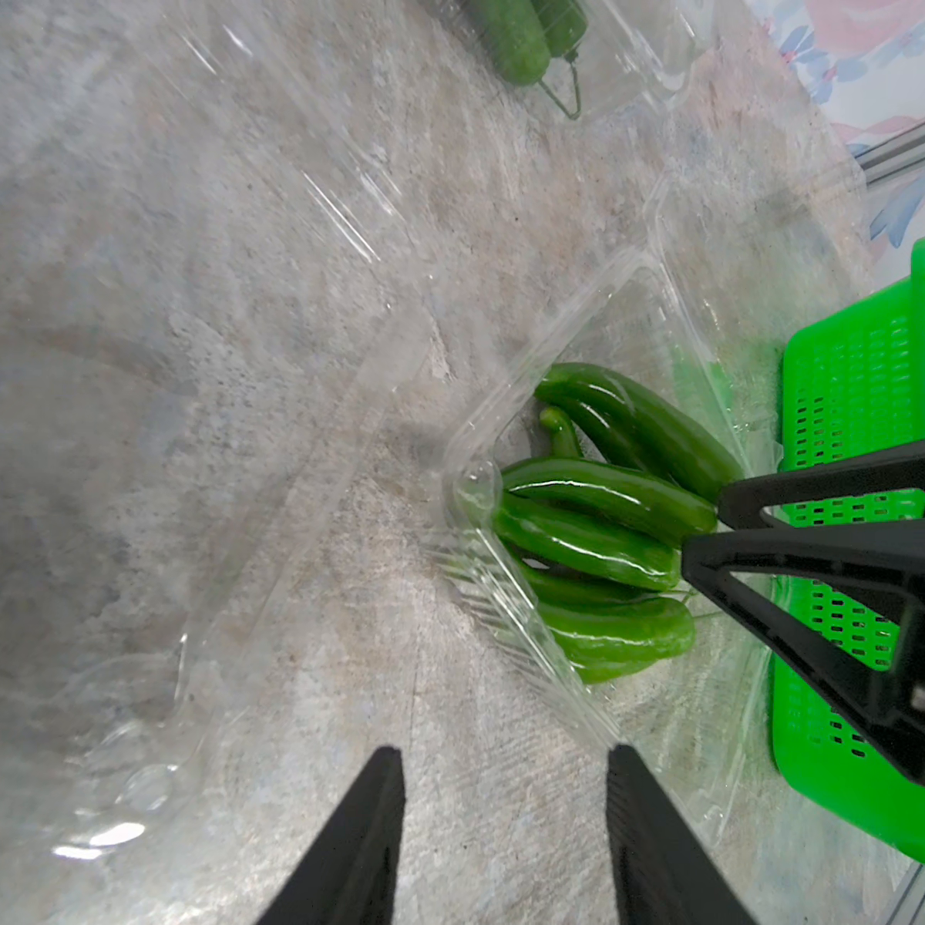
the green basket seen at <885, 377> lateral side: right
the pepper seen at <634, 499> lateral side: right
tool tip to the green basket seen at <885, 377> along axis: 0.242 m
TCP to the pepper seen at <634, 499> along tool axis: 0.100 m
